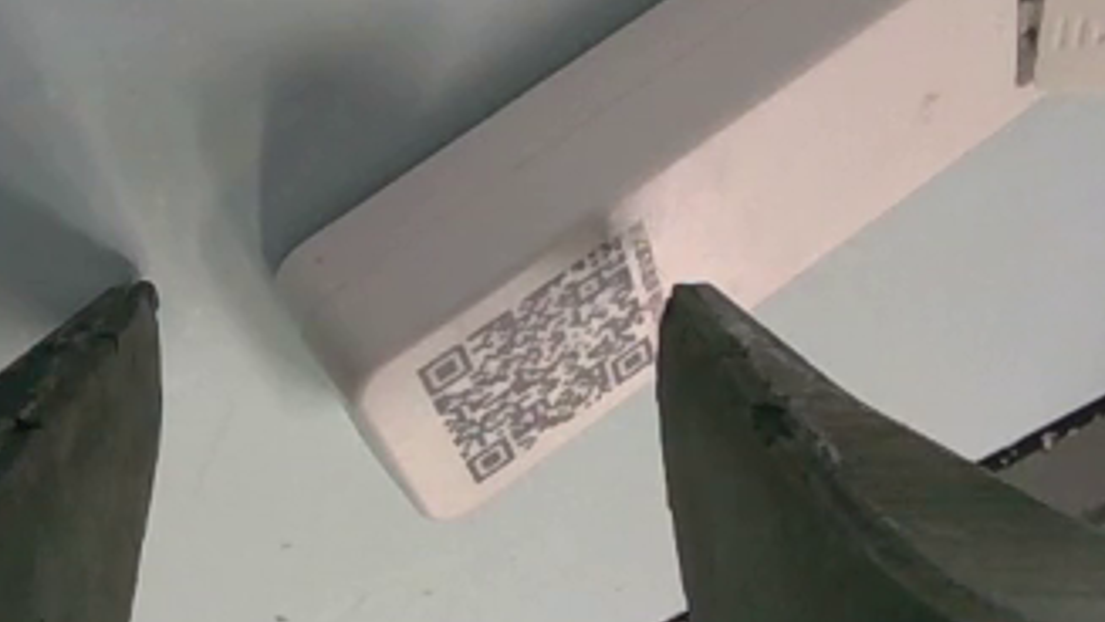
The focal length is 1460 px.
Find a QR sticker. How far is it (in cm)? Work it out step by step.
Pixel: (555, 353)
Endpoints: (447, 427), (662, 280)
Size in pixels = √((662 − 447)² + (427 − 280)²) = 260 px
Actual size ≈ 2.8 cm
Distance = focal length × actual size / size in pixels = 1460 × 2.8 / 260 = 15.7 cm
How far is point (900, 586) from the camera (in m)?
0.075
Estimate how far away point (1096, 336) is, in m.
0.298
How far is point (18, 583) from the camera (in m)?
0.096
